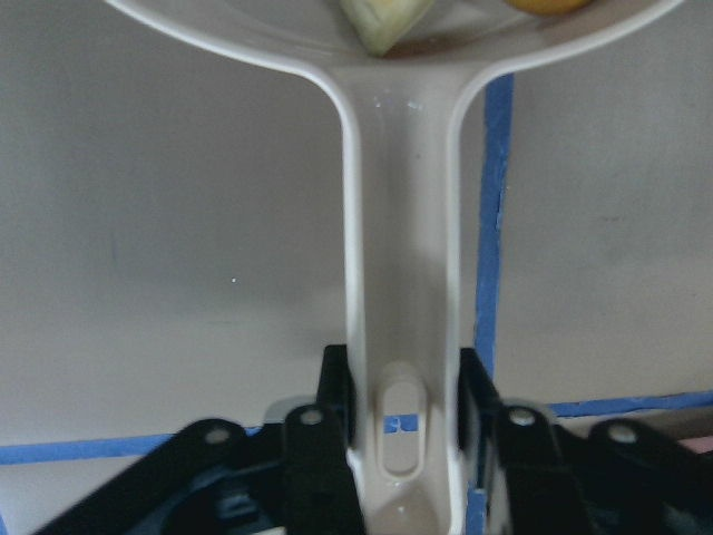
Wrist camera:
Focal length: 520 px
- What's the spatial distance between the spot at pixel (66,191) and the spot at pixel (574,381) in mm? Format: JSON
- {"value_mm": 220}
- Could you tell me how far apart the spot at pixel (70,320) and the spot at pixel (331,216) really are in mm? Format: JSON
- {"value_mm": 110}
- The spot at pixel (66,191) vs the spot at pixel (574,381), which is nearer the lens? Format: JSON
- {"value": "spot at pixel (66,191)"}
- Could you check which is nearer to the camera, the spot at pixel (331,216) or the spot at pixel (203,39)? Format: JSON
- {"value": "spot at pixel (203,39)"}
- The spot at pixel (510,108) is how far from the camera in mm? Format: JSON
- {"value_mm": 194}
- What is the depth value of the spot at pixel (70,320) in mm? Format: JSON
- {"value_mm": 201}
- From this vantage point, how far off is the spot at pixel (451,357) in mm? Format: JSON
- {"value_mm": 140}
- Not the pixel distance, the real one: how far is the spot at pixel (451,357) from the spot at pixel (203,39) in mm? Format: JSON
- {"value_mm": 109}
